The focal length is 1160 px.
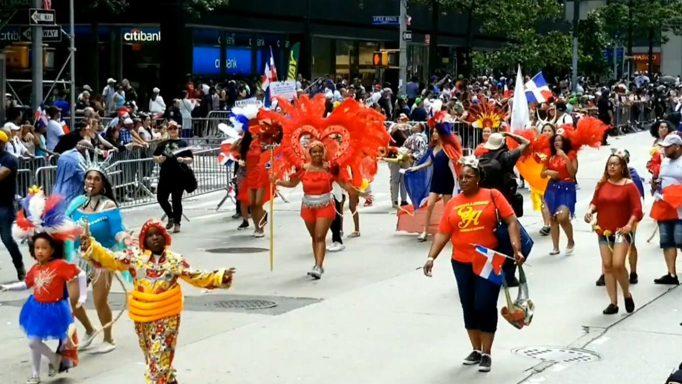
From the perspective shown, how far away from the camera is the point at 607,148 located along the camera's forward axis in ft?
115

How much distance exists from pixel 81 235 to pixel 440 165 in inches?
306

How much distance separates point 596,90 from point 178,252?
32.9 meters

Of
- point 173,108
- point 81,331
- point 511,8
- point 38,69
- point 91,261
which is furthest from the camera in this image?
point 511,8

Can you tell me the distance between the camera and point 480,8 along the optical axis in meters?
44.7

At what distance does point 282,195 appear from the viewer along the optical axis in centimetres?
2248

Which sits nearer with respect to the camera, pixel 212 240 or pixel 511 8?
pixel 212 240

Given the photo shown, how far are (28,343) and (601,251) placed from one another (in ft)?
17.9

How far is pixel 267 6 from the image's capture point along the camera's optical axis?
4352cm

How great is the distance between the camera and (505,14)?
4494 centimetres

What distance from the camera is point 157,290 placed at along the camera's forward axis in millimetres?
8215

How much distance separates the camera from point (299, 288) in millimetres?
12919

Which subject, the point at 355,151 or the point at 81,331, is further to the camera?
the point at 355,151

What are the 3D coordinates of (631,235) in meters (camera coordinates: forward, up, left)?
(11.53, -0.43, -2.89)

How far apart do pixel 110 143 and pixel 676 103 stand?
29.4m

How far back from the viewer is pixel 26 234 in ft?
29.3

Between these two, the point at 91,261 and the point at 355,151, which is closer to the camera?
the point at 91,261

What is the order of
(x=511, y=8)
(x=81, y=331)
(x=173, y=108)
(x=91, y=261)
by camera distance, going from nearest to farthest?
1. (x=91, y=261)
2. (x=81, y=331)
3. (x=173, y=108)
4. (x=511, y=8)

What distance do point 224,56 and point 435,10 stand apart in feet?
27.9

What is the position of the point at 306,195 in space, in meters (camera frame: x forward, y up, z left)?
(13.35, -0.04, 0.39)

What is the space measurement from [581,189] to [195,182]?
347 inches

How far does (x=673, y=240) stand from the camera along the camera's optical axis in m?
12.7

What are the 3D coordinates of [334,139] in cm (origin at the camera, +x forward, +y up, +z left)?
(1385, 63, 7)
